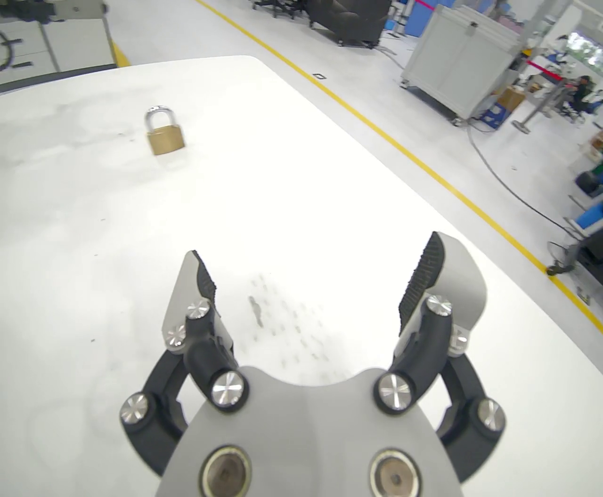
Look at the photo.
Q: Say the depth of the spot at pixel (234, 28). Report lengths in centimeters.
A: The depth is 254.2cm.
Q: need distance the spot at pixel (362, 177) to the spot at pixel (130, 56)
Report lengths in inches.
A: roughly 97.4in
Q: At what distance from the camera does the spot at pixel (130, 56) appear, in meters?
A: The camera is 1.683m from the spot at pixel (130, 56).
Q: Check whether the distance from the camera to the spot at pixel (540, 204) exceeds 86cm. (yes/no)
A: Yes
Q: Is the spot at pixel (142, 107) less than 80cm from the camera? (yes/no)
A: Yes
